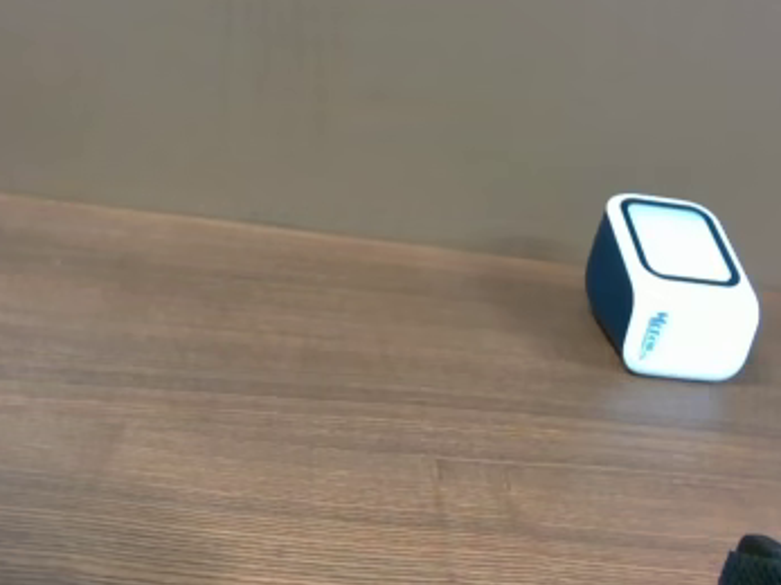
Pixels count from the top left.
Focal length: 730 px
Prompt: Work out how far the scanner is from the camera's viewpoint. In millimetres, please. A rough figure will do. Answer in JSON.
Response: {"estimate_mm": 474}

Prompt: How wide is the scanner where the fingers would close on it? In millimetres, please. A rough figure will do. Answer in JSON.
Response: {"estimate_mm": 117}

